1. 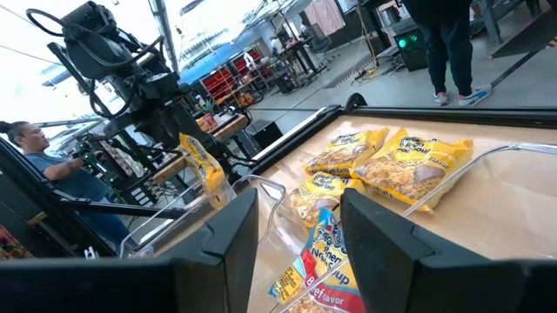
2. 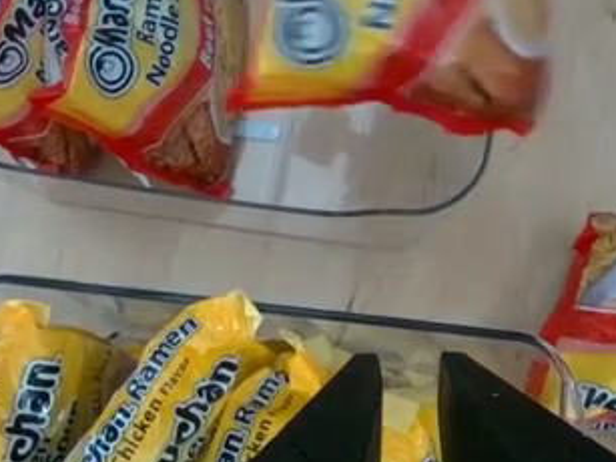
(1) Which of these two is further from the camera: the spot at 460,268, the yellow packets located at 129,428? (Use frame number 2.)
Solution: the spot at 460,268
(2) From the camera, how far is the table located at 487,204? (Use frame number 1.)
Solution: 292 millimetres
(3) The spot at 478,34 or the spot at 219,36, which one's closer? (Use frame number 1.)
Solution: the spot at 478,34
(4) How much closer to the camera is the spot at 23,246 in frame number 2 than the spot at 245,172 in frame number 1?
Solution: 410 millimetres
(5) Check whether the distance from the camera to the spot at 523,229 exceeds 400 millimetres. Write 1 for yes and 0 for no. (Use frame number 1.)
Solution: 0
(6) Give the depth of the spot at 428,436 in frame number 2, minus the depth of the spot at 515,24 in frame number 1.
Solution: -2729 millimetres
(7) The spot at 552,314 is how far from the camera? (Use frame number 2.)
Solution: 316 millimetres
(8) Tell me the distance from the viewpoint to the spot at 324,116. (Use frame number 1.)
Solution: 841 millimetres
